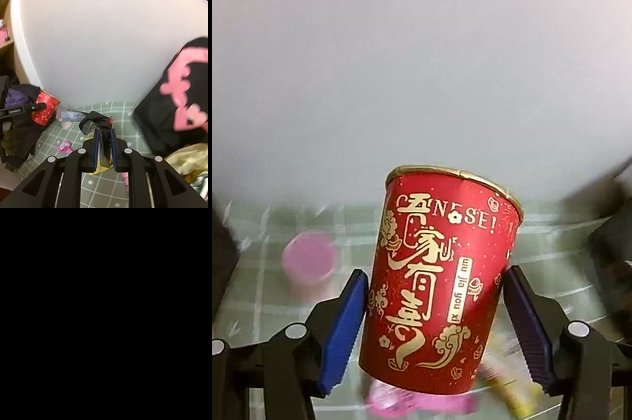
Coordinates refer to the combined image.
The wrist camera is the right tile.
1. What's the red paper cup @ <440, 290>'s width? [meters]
0.051 meters
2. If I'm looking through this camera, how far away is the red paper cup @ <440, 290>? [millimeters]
99 millimeters
